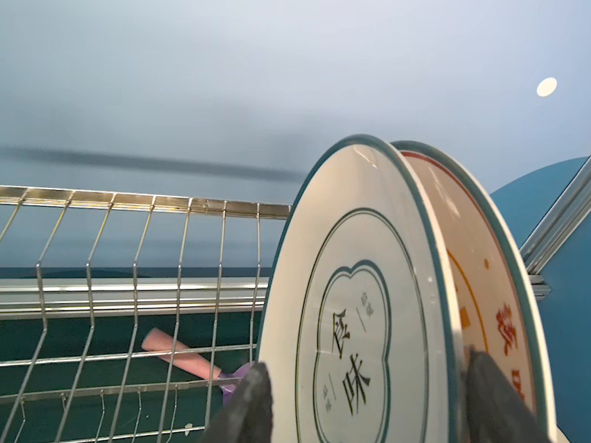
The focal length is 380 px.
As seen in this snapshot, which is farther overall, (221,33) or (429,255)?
(221,33)

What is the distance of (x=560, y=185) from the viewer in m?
0.536

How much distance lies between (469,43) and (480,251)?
32.7 cm

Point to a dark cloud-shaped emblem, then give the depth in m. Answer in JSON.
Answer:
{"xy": [359, 321], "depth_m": 0.182}

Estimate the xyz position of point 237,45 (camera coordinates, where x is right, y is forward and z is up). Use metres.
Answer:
(-0.052, 0.350, 0.156)

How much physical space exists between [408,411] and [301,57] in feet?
1.019

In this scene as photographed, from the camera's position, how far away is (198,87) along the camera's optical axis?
0.378 metres

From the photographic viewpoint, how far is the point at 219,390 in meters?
0.532

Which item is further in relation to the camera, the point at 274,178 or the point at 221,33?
the point at 274,178

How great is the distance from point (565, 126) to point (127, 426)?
2.110 ft

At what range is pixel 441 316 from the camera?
0.333 ft

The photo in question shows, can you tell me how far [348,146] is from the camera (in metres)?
0.183

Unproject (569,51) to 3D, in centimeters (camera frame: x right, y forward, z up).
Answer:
(32.4, 38.1, 18.7)

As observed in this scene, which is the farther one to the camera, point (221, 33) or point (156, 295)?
point (156, 295)

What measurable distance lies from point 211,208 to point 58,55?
200 mm

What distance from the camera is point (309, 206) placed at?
227 millimetres

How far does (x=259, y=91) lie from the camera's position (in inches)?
15.20

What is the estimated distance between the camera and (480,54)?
375 mm
